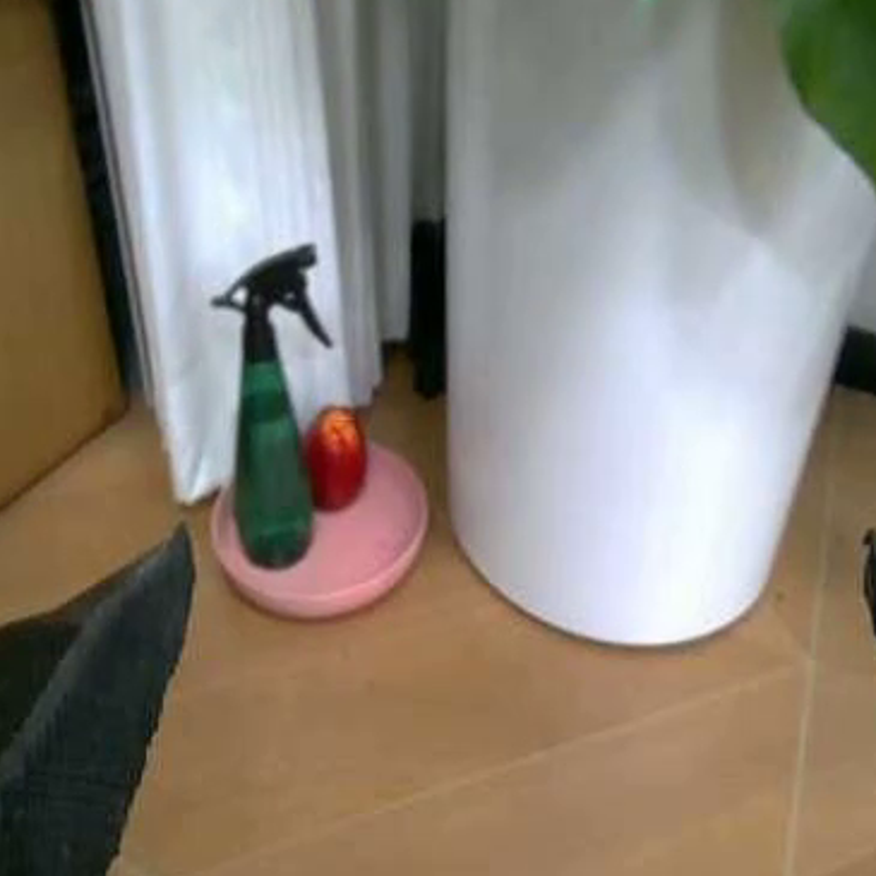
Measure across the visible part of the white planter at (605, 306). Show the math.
True size: about 32.0 cm
Edges: (450, 306), (848, 308)
Size in the image = sqrt((848 - 450)^2 + (308 - 306)^2) = 398 px
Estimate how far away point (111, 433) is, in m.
0.89
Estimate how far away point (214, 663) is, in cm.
68.4
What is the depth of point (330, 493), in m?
0.78
